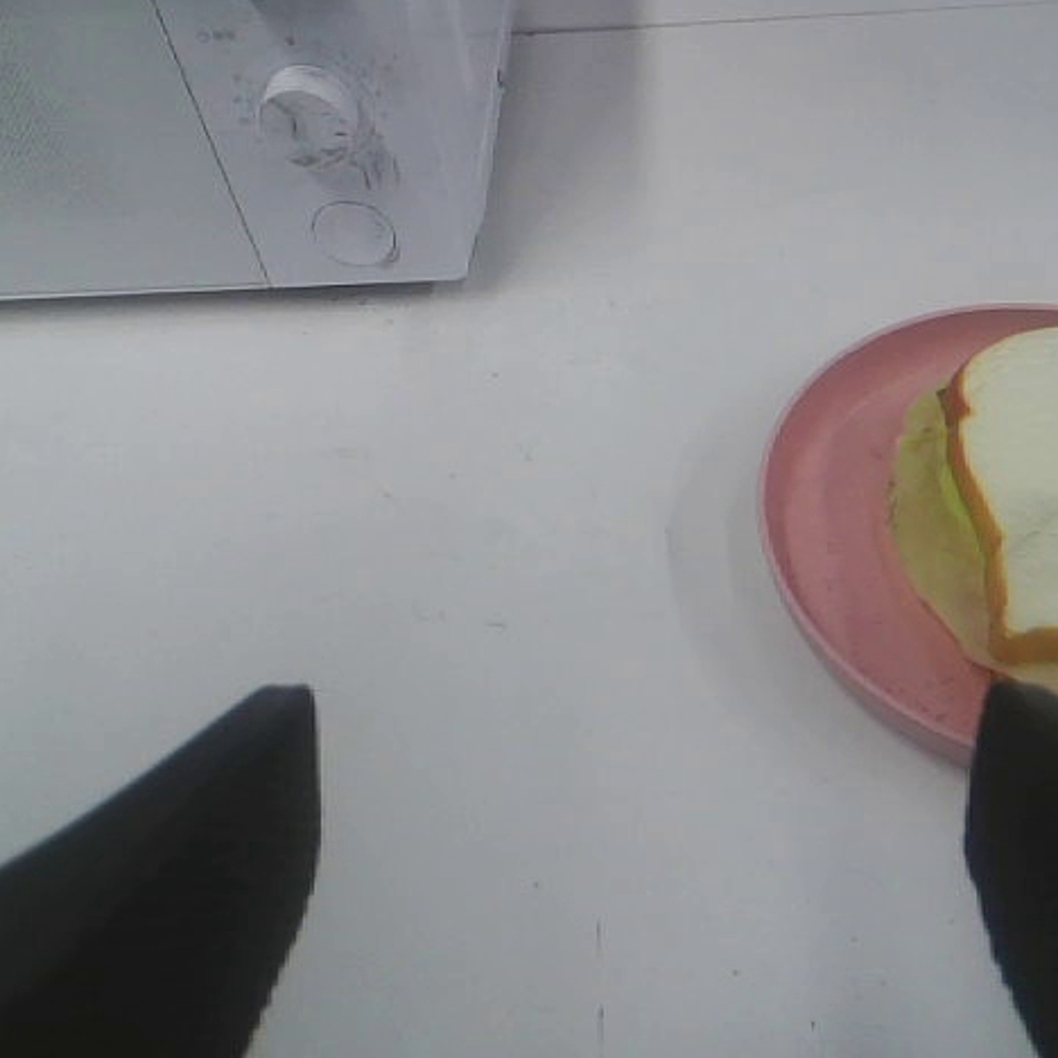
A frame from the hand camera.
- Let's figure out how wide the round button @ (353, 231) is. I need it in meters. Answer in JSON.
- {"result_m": 0.035}
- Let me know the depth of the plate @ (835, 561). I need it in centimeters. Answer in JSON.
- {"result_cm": 42.1}
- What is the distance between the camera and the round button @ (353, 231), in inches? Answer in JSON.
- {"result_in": 19.6}
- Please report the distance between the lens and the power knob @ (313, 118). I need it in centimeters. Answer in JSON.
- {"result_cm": 43.6}
